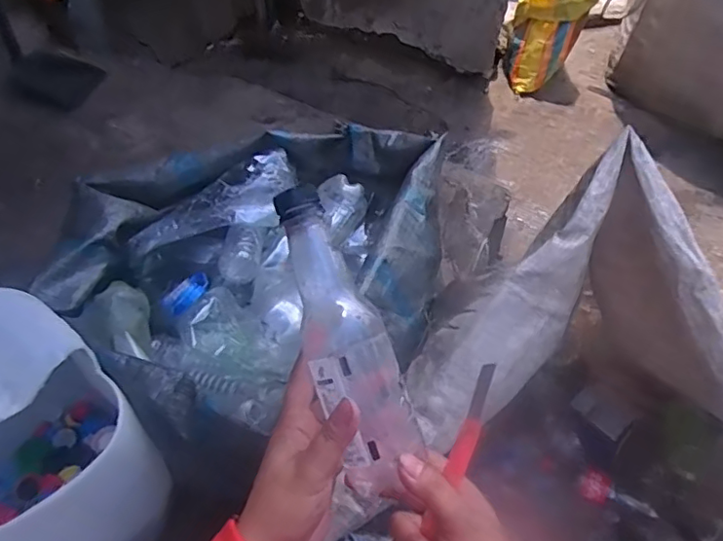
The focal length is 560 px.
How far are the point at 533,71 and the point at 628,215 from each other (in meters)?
1.819

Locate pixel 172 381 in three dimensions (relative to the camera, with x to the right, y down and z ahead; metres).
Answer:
(-0.216, 0.127, 0.647)

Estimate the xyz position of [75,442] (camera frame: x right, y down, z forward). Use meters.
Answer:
(-0.418, 0.250, 0.828)

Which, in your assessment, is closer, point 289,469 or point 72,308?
point 289,469

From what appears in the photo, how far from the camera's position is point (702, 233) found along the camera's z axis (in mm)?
1719

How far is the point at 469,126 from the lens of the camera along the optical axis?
2.189 m

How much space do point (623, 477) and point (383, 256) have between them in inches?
21.40

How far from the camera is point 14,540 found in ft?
1.835

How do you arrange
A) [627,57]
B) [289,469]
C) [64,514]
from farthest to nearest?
[627,57], [64,514], [289,469]

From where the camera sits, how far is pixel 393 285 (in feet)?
2.483

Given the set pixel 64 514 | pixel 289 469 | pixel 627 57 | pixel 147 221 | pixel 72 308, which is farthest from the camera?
pixel 627 57

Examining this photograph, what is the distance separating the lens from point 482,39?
85.63 inches

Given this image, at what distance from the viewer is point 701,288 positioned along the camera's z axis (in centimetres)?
58.4

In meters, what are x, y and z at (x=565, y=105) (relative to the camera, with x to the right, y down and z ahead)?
(0.847, -0.688, 2.286)

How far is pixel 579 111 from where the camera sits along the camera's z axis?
88.90 inches

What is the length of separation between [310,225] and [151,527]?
596 millimetres

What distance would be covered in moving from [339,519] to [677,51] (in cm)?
217.4

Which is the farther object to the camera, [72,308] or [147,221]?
[147,221]

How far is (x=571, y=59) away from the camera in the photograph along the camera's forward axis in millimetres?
2495

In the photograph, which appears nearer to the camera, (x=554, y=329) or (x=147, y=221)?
(x=554, y=329)

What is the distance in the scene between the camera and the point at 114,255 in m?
0.903

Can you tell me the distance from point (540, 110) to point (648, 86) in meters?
0.427

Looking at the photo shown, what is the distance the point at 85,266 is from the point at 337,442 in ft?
2.213
